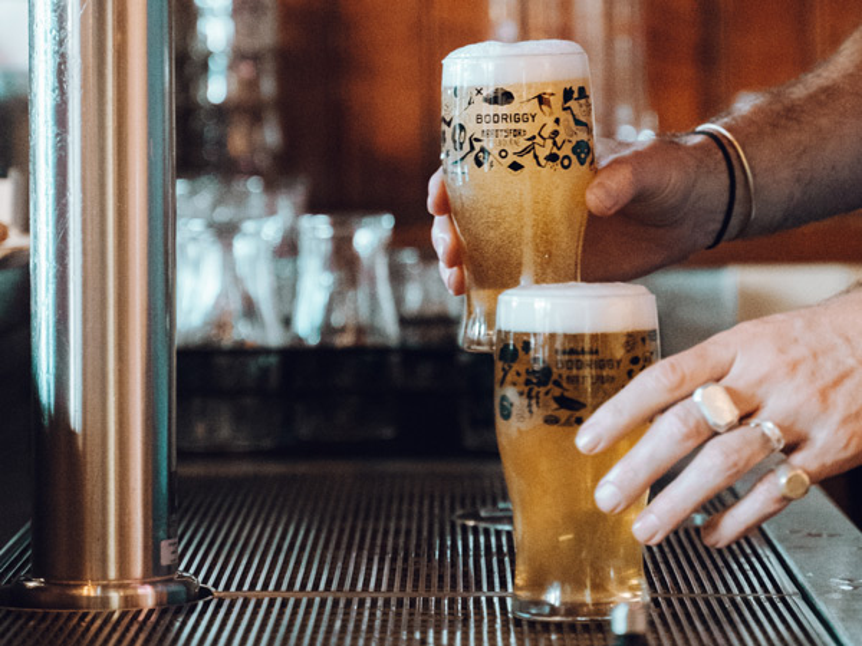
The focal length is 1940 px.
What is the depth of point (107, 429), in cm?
81.6
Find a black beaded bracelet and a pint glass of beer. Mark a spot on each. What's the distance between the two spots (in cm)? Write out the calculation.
Black beaded bracelet: at (730, 185), depth ≈ 116.6 cm
Pint glass of beer: at (546, 455), depth ≈ 80.1 cm
Offset across the image ≈ 19.1 cm
Depth offset = 116.6 - 80.1 = 36.5 cm
Straight-line distance = √(offset across the image² + depth offset²) = √(19.1² + 36.5²) = 41.2 cm
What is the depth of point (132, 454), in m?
0.820
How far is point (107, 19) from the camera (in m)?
0.817
